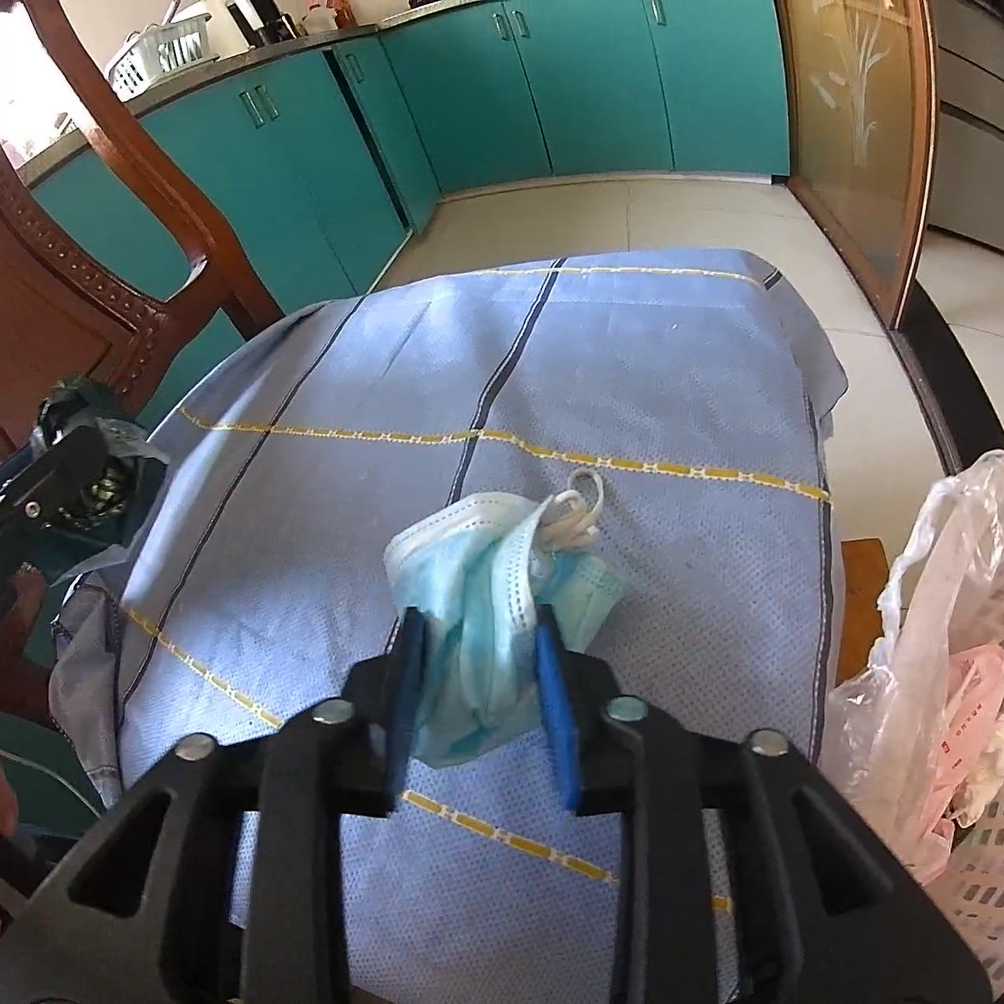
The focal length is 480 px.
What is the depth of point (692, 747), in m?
0.065
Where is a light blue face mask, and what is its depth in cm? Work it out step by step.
Position in the image: (479, 566)
Endpoints: (483, 493), (529, 729)
Span in pixels = √((529 - 483)² + (729 - 493)²) = 240 px
Real span ≈ 6.6 cm
Distance = focal length × real span / span in pixels = 480 × 6.6 / 240 = 13.2 cm
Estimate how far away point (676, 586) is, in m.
0.160
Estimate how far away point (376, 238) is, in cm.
117.1
